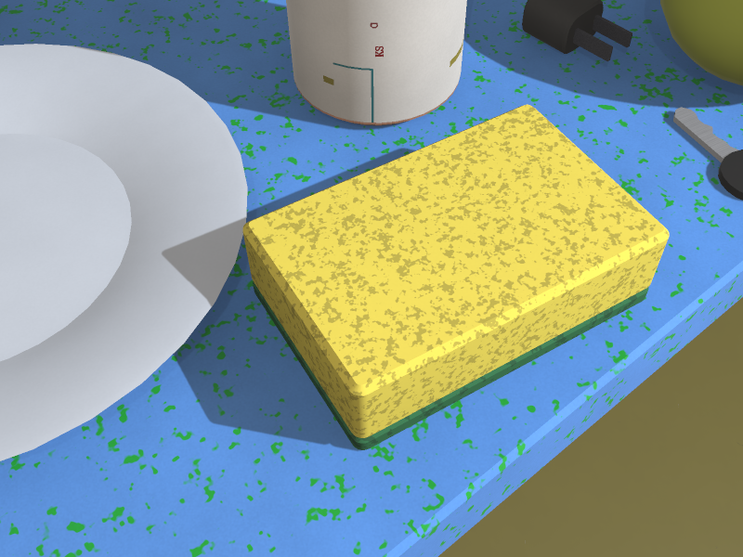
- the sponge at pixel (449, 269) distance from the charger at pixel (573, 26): 151 millimetres
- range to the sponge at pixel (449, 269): 241 millimetres
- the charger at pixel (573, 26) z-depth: 340 millimetres
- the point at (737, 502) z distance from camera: 1181 millimetres
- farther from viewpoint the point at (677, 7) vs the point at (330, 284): The point at (677, 7)
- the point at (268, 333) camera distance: 267 millimetres
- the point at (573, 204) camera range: 256 millimetres
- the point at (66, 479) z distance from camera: 237 millimetres
